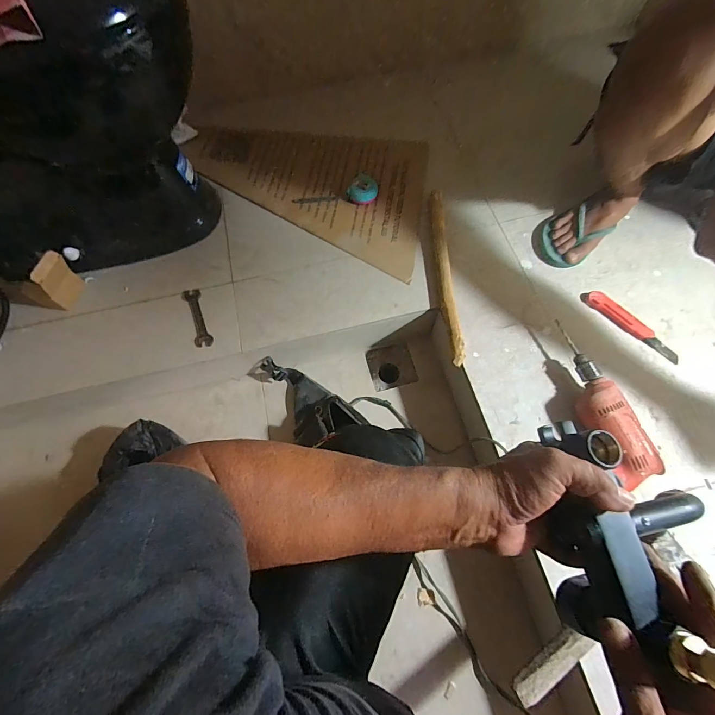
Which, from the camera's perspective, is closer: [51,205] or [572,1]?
[51,205]

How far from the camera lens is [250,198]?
0.870 metres

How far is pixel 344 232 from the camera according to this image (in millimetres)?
821

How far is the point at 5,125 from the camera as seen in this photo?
24.20 inches

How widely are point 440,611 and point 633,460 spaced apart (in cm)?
40.6

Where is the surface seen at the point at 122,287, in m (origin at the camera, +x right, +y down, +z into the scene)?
(-0.501, -0.150, 0.783)

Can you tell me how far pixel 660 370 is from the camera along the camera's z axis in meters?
0.666

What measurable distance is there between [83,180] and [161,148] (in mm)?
164

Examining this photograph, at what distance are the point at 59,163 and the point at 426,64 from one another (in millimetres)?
883

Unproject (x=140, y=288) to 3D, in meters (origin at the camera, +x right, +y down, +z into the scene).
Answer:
(-0.461, -0.147, 0.780)

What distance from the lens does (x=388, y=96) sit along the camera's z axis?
96.2cm

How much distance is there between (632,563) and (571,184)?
787 mm

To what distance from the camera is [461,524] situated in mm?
286

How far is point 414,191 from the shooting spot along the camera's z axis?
2.834 feet

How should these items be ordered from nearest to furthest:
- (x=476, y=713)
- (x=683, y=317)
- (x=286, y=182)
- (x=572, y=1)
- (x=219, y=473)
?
1. (x=219, y=473)
2. (x=476, y=713)
3. (x=683, y=317)
4. (x=286, y=182)
5. (x=572, y=1)

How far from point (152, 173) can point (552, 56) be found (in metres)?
1.164

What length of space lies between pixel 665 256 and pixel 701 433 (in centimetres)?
35.6

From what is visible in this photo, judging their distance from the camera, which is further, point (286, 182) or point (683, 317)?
point (286, 182)

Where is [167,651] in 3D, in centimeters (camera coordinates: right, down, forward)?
(-6.1, 9.4, 11.7)

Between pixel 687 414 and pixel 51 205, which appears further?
pixel 51 205

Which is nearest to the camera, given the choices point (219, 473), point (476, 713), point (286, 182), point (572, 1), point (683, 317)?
point (219, 473)

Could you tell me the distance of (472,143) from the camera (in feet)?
2.985

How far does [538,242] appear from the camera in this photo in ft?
2.593
